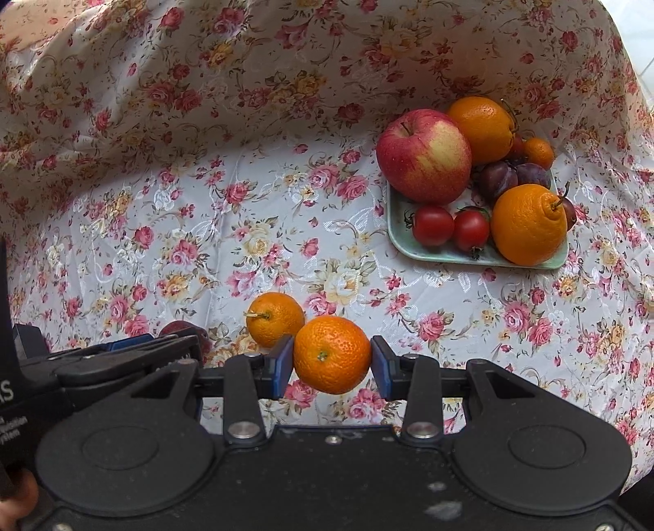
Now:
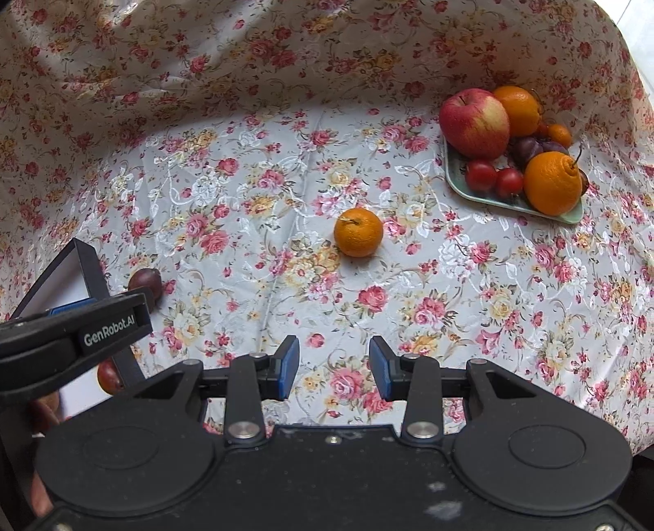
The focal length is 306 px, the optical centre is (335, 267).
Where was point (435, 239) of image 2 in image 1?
[374, 316]
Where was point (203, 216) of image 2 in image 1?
[124, 298]
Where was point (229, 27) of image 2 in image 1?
[124, 74]
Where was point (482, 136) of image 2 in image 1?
[430, 179]
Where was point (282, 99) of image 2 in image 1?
[198, 145]
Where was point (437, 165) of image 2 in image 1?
[377, 215]
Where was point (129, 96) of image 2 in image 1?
[48, 160]
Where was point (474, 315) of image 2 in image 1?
hidden
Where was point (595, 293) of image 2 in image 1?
[579, 349]
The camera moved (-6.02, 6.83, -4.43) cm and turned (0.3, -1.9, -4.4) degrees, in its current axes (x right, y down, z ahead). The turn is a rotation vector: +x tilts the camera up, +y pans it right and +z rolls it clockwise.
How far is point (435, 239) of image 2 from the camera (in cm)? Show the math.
Same point in image 1: (374, 316)
Lens distortion: small
Corrected for the turn = (374, 316) rotated by (-0.3, 1.9, 4.4) degrees = (380, 321)
Parallax in y = 321 - 239 = 82 px
Pixels from centre = 321 - 267 = 54 px
Depth = (focal length * move down - pixels from centre * move ahead) / parallax = (306 * 6.83 - 54 * (-4.43)) / 82 = (2089.98 - (-239.22)) / 82 = 2329.2 / 82 = 28.4 cm
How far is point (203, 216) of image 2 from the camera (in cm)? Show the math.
Same point in image 1: (124, 298)
Lens distortion: too large to triangulate
Depth ~ 29.2 cm
